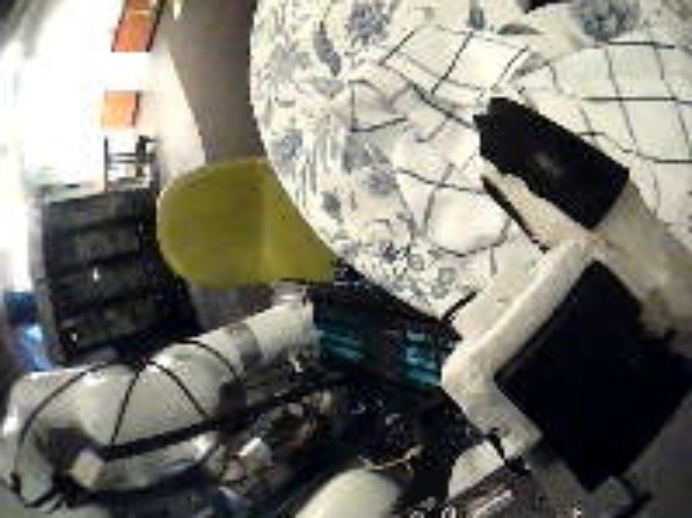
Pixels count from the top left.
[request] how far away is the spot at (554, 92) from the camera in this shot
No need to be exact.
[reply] 6 inches or so.
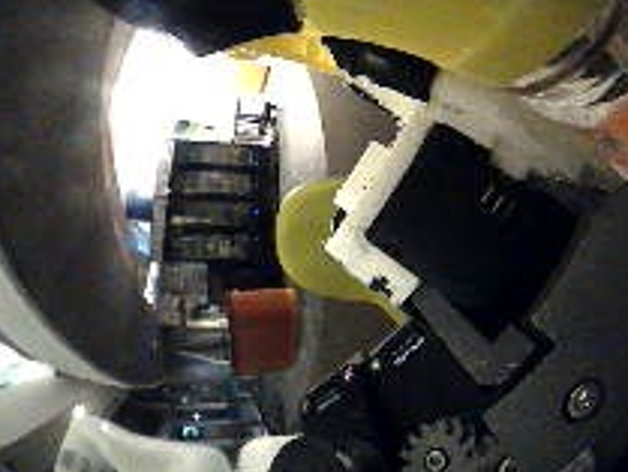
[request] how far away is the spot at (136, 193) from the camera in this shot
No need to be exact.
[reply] 103 inches or so.
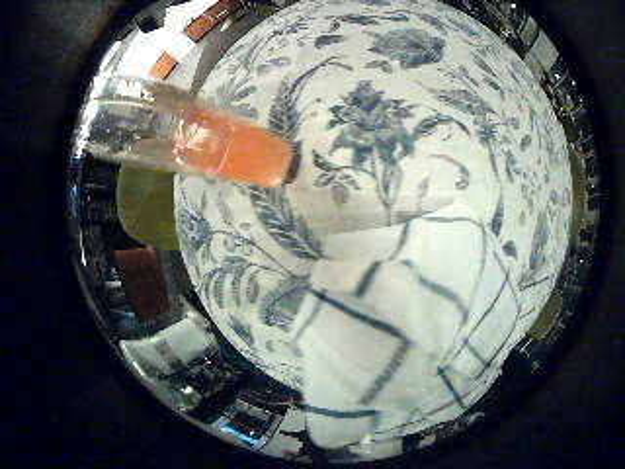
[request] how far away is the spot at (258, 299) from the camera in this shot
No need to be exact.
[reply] 4 inches or so.
